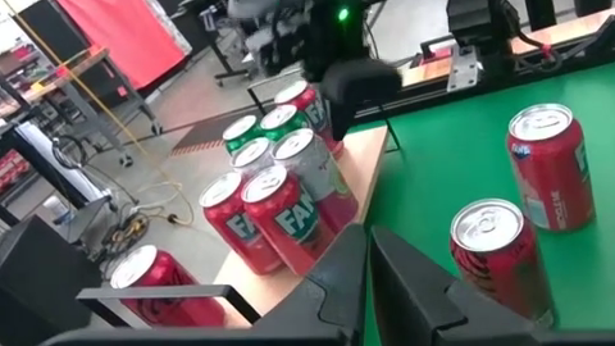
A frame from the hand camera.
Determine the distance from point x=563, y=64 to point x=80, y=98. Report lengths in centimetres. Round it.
About 408 cm apart.
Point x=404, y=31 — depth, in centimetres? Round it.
I'd estimate 329 cm.
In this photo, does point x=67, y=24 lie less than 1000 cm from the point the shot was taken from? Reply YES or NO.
YES
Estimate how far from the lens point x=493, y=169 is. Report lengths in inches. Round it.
Around 21 in.
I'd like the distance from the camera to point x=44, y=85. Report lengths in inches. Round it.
Looks like 142 in.
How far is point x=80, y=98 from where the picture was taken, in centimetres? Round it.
Its depth is about 383 cm.
